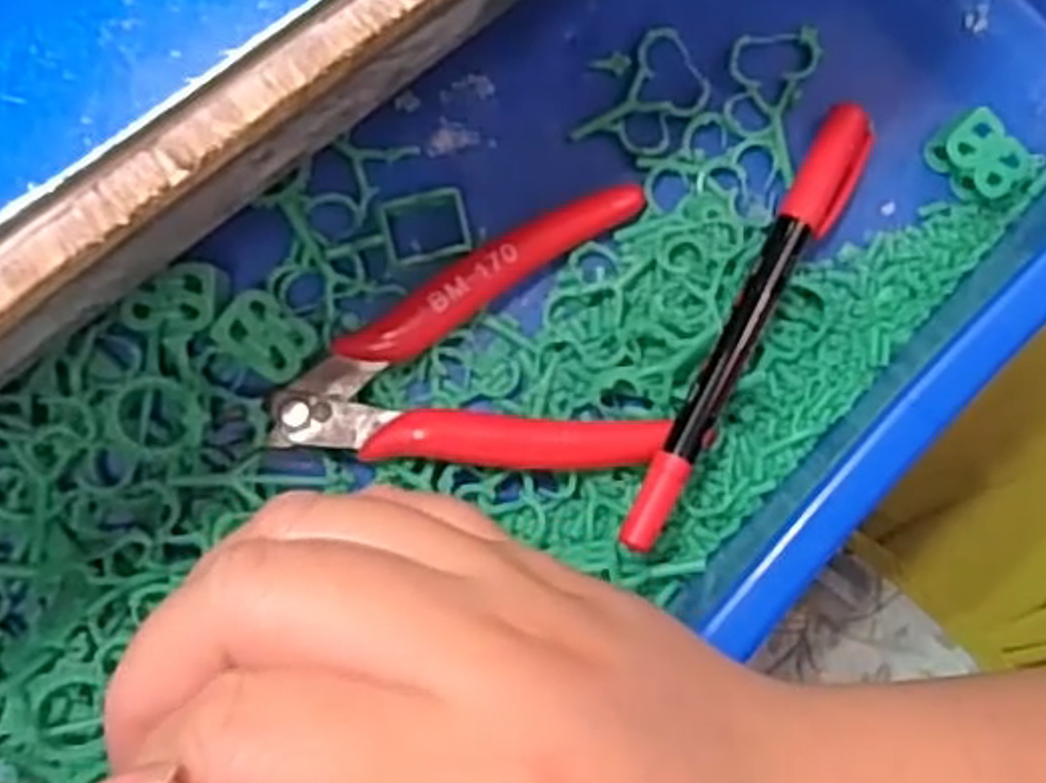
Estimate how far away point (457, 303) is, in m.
0.313
